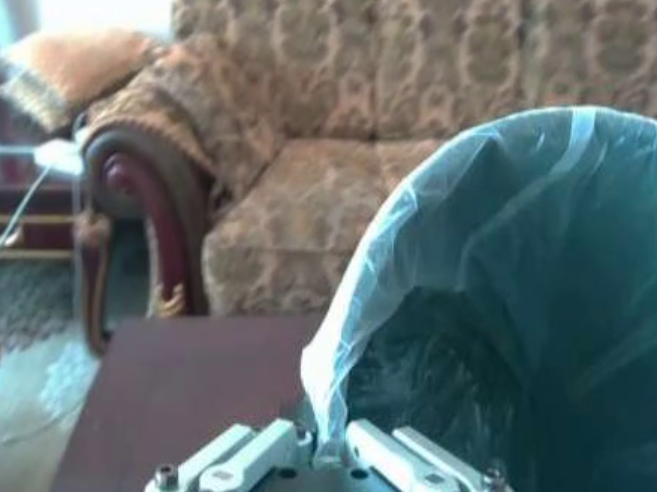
How far into the scene is pixel (364, 196), counting from the camera?
4.8 ft.
Along the viewing direction, how far away is pixel (86, 62)?
Somewhere near 5.2 ft.
i need the depth for pixel (270, 391)
The camera is 2.7 ft from pixel (270, 391).
Give me the range from the camera to pixel (205, 124).
4.5 ft or so.
